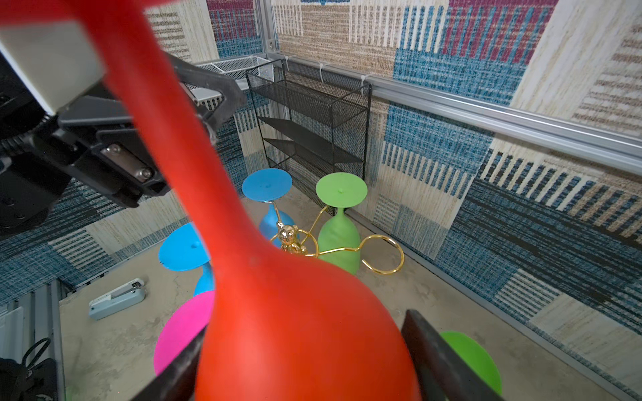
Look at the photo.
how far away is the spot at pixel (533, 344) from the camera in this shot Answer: 17.9 inches.
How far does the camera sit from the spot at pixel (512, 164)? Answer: 15.6 inches.
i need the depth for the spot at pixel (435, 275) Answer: 22.8 inches.
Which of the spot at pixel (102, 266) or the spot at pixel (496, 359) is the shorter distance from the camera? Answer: The spot at pixel (496, 359).
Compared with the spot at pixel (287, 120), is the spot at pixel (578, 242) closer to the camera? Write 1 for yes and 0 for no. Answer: 1
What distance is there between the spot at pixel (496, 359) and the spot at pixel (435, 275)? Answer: 7.2 inches.
